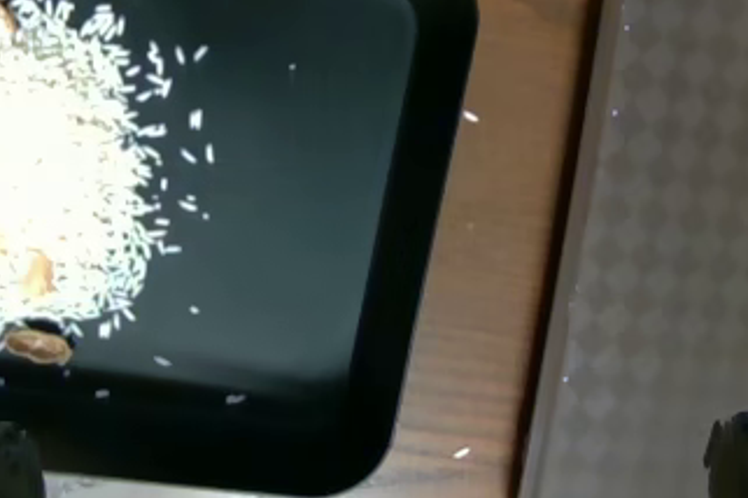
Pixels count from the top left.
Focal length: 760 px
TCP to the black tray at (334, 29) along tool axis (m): 0.200
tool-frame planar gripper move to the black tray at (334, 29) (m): left 0.012, up 0.005
